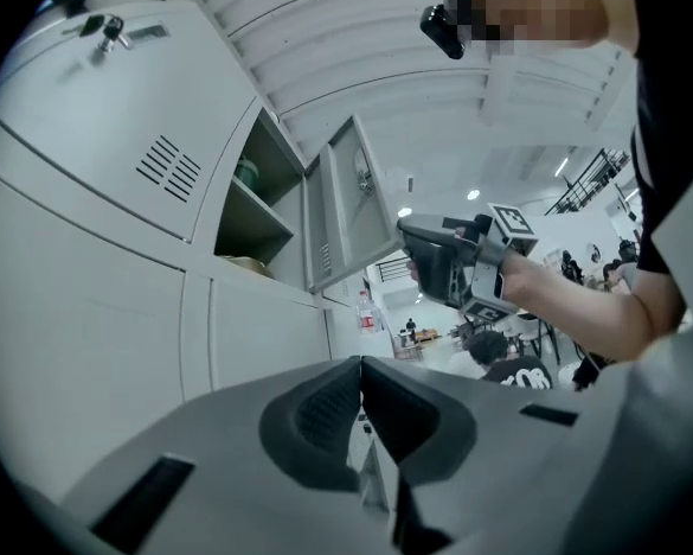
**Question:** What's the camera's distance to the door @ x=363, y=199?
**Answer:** 12.3 in

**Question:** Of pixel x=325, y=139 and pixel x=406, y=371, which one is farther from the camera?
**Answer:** Pixel x=325, y=139

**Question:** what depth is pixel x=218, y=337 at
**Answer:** 6.3 in

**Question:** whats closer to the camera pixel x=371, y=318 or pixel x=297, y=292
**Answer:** Pixel x=297, y=292

